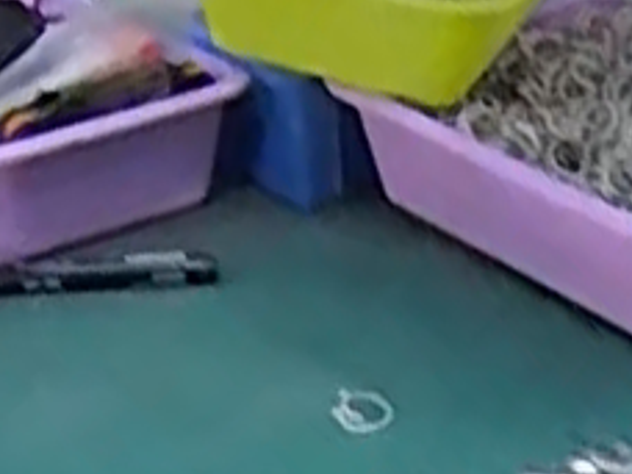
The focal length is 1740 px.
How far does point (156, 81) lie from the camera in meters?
0.949

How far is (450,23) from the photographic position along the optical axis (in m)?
0.890

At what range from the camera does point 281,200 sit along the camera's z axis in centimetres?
104.4

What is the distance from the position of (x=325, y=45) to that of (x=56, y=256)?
0.639ft

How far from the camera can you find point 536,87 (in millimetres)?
922

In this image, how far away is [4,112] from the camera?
921 millimetres

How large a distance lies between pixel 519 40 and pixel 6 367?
333 millimetres

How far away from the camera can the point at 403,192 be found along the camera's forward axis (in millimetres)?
962

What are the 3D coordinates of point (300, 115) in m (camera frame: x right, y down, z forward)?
(-0.009, -0.069, 0.981)

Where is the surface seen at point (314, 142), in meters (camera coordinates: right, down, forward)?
(-0.001, -0.054, 0.999)

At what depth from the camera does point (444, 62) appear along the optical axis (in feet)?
2.956

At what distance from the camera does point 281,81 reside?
963 millimetres

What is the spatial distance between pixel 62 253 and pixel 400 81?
0.706 feet

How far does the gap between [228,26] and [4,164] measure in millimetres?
139

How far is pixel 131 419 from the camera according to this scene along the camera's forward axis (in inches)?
31.08

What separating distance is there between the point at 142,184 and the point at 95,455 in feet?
0.840

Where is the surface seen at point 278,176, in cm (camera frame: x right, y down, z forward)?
(-2.2, -3.6, 102.6)

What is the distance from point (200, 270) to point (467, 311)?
144 millimetres
